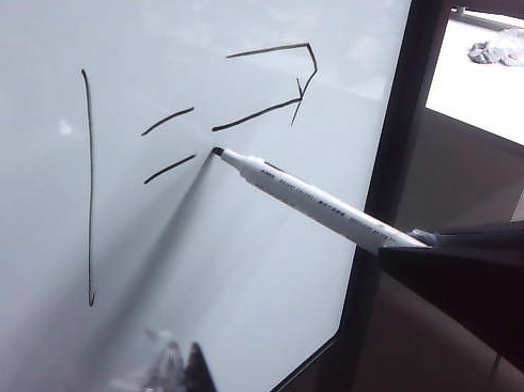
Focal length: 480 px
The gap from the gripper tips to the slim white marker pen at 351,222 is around 152 mm.
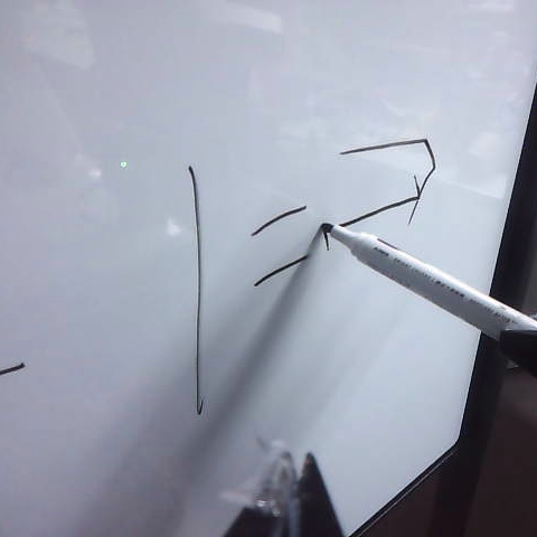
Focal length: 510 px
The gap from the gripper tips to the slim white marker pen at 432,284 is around 148 mm.
